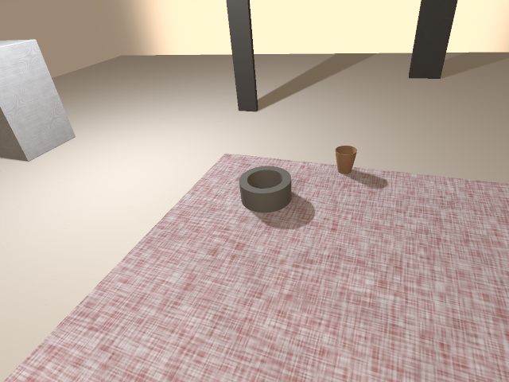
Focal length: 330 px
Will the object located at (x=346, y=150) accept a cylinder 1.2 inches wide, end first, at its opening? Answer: yes
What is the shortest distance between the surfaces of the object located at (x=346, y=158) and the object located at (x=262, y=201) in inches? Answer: 5.2
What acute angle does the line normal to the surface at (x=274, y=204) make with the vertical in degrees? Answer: 90
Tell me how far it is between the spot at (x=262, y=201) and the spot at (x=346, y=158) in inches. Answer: 9.1
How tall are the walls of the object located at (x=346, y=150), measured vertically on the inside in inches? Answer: 2.0
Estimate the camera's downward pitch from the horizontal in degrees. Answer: 33
